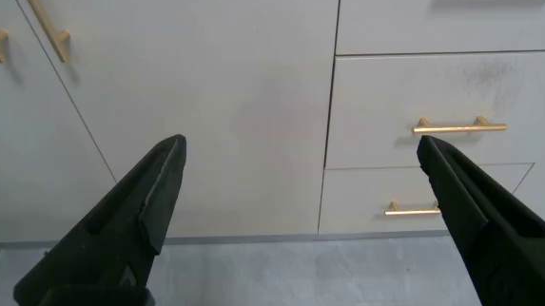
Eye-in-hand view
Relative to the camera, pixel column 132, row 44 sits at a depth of 0.442 meters.
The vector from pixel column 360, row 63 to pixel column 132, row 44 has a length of 0.332 meters.
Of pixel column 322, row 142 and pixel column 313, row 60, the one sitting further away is pixel column 322, row 142.
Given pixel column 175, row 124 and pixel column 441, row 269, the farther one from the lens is pixel column 441, row 269.
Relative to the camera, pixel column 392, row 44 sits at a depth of 0.436 meters.
